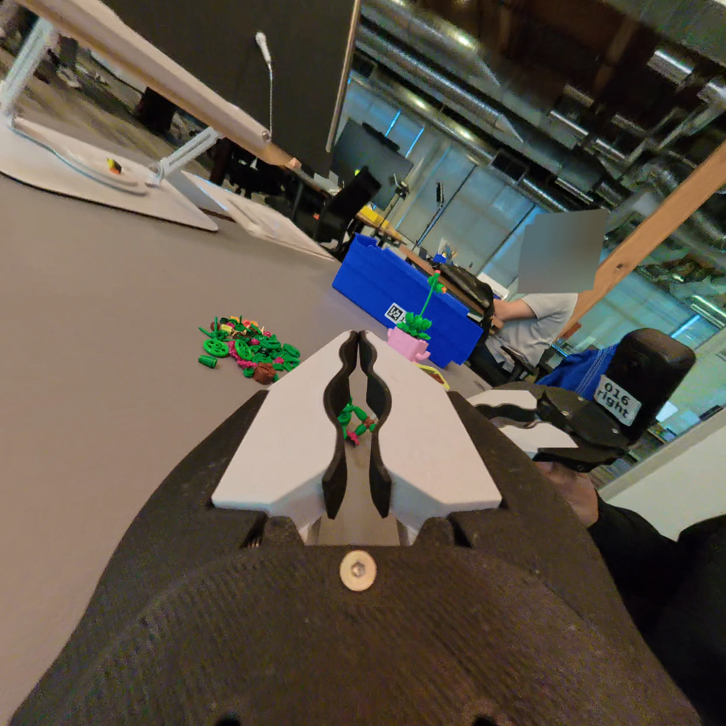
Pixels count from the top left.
How far off is the spot at pixel (677,115) from whoever took this picture, in m? Round it. -> About 2.9 m.
Along the viewing direction, how far away is the spot at pixel (70,319), in m? Round it. -> About 0.2 m.
Say which is nearer to the lens: the spot at pixel (257,137) or the spot at pixel (687,396). -> The spot at pixel (257,137).
